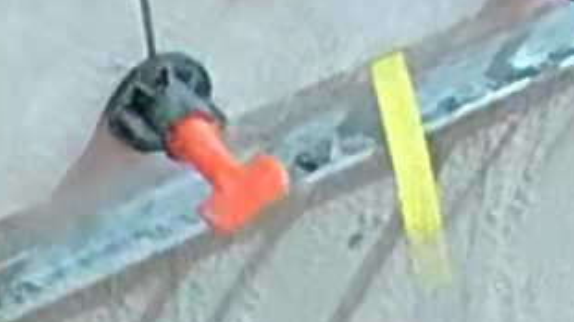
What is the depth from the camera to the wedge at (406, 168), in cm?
46.2
